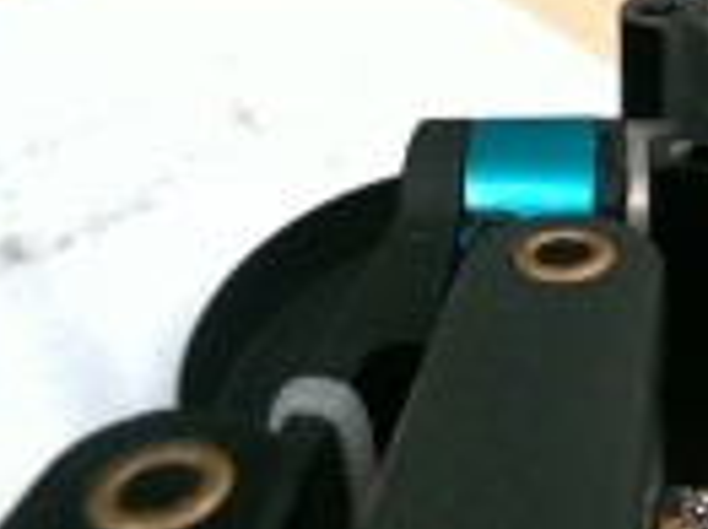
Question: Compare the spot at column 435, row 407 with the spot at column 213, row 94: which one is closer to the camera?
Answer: The spot at column 435, row 407

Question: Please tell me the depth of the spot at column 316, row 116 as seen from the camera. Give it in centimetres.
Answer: 48.9 centimeters

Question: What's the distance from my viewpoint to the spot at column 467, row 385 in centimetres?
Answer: 6.5 centimeters

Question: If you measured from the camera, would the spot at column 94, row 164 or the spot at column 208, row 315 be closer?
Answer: The spot at column 208, row 315

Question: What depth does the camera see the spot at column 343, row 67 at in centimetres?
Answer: 51.1 centimeters

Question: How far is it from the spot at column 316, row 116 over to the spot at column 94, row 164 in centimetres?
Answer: 8.5 centimeters

